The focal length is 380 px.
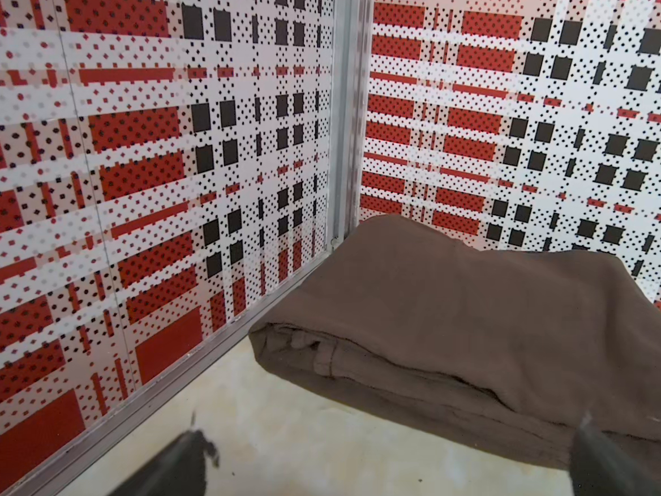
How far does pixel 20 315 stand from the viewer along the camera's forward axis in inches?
10.81

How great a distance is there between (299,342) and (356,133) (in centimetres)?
31.8

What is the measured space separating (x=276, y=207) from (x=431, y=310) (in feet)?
0.734

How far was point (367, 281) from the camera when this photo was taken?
38.4 centimetres

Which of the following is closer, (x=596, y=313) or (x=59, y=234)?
(x=59, y=234)

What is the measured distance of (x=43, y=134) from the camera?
0.837ft

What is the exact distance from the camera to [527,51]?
1.325ft

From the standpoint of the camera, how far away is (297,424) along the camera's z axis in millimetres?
283

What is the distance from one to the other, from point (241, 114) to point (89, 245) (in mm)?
170

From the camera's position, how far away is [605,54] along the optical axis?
1.205ft

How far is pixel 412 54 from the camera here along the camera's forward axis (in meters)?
0.469

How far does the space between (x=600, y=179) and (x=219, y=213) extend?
43.6 cm

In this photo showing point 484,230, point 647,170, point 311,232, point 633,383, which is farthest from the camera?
point 311,232

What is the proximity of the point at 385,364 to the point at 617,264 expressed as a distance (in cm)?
27.2

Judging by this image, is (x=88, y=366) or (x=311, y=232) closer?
(x=88, y=366)

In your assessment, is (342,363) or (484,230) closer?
(342,363)

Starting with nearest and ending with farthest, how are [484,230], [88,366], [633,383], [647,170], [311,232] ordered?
[633,383]
[88,366]
[647,170]
[484,230]
[311,232]

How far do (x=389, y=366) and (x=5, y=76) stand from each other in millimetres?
288

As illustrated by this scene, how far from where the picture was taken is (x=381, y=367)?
11.46 inches

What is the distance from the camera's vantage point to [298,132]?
472 mm

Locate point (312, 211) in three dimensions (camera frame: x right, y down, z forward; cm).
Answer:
(-2.2, -4.9, 54.8)

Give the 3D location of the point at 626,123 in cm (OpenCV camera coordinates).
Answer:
(33.4, -13.1, 38.2)

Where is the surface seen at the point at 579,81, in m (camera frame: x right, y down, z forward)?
(0.281, -0.177, 0.389)
